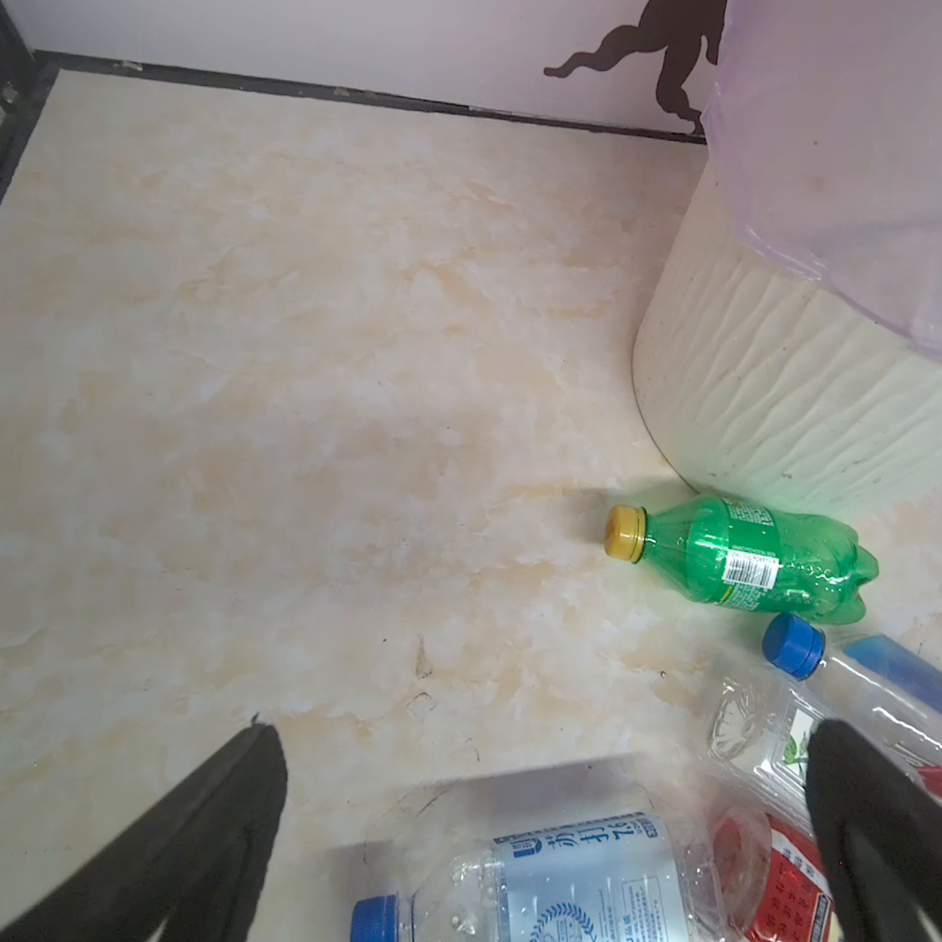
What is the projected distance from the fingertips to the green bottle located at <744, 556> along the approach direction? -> ~0.188 meters
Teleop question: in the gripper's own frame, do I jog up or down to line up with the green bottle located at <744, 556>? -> Down
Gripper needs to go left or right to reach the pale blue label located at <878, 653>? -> Right
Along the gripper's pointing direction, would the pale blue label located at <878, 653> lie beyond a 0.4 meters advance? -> No
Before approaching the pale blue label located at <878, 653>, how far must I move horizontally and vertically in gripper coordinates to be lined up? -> Right by 0.209 meters; down by 0.175 meters
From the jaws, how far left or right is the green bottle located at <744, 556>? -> Right by 0.117 meters
